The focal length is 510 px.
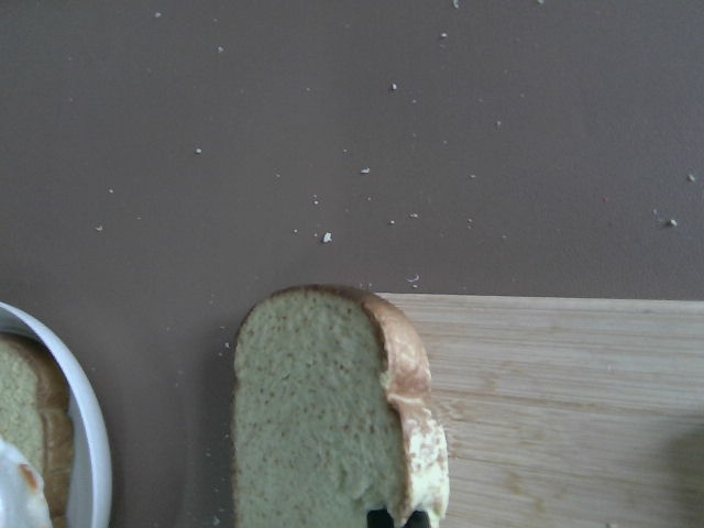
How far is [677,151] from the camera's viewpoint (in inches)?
7.78

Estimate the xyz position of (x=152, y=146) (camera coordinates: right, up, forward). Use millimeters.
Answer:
(-114, 66, 289)

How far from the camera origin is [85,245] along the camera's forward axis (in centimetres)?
30.3

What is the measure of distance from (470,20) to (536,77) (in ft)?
0.135

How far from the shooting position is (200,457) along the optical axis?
10.49 inches

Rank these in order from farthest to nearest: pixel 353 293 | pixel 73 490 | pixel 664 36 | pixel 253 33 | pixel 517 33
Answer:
1. pixel 73 490
2. pixel 253 33
3. pixel 517 33
4. pixel 664 36
5. pixel 353 293

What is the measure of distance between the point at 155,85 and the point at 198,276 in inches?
4.51

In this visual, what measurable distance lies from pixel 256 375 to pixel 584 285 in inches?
5.38

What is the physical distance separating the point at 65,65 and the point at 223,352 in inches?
8.30

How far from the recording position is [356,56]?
24.8 cm

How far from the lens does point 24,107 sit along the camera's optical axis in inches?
12.92

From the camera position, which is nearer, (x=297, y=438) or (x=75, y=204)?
(x=297, y=438)

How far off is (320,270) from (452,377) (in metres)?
0.083

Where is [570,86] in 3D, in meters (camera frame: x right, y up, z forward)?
(0.091, 0.074, 0.213)

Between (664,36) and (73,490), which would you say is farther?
(73,490)

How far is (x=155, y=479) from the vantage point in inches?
10.87

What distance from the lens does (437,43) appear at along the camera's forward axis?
23.4cm

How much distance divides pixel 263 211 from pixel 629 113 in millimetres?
171

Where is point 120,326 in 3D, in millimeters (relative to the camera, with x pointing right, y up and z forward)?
(-133, -36, 290)

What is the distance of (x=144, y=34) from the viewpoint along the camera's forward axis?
11.66 inches

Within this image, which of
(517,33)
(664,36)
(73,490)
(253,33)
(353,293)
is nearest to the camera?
(353,293)

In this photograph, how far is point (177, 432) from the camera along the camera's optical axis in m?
0.272
